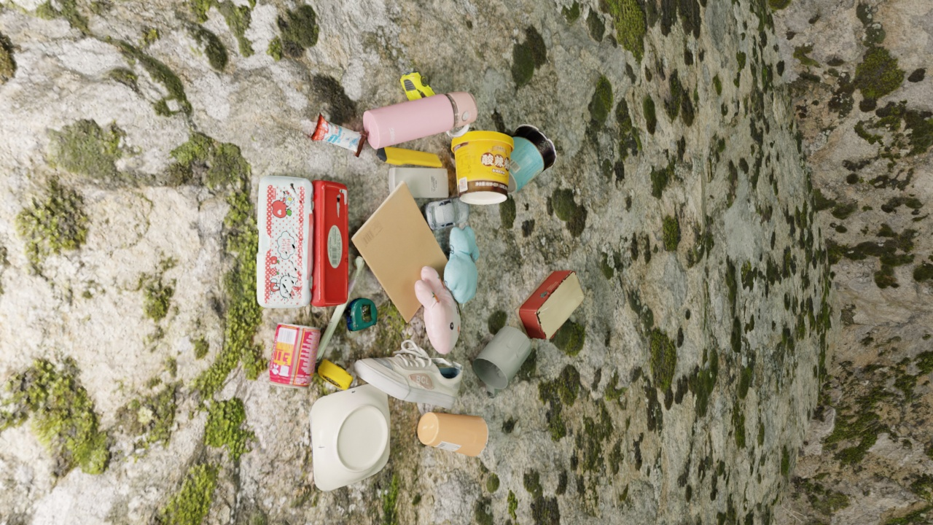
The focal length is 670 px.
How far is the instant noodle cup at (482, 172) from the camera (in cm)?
126.5
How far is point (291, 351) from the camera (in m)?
0.98
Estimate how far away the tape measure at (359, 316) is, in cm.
113.4
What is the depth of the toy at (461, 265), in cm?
127.3
